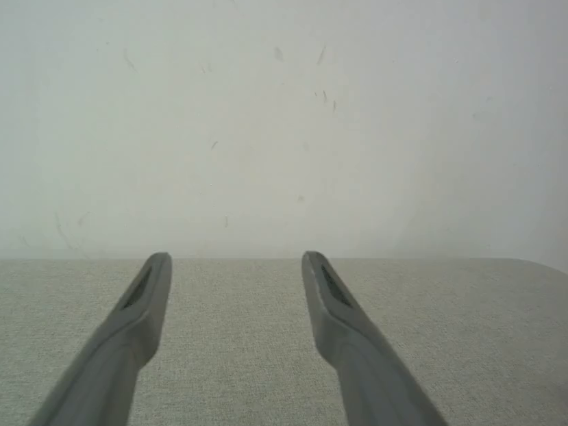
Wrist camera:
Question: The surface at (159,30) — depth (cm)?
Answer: 42.3 centimeters from the camera.

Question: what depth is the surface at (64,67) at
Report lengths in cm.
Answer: It's roughly 41.0 centimeters from the lens.

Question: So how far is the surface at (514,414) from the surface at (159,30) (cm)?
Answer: approx 54.0 centimeters

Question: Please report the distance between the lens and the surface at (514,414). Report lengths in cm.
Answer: It's about 26.7 centimeters away.

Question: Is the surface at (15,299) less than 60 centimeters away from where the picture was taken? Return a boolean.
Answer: True

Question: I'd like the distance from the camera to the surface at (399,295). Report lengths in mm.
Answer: Roughly 406 millimeters.

